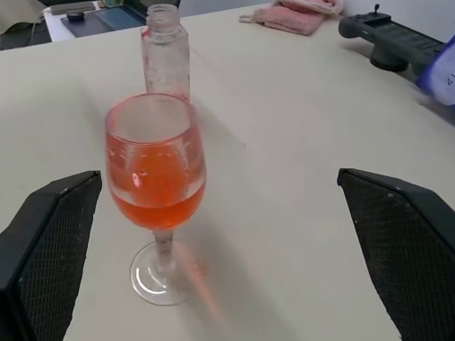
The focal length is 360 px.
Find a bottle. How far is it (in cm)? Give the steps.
Pixel: (165, 37)
Edges: (142, 53), (188, 52)
Span in pixels = √((188 − 142)² + (53 − 52)²) = 46 px
Actual span ≈ 5.3 cm
Depth = focal length × actual span ÷ span in pixels = 360 × 5.3 ÷ 46 = 41.5 cm
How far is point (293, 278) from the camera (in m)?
0.312
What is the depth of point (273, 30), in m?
0.737
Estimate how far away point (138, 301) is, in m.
0.300
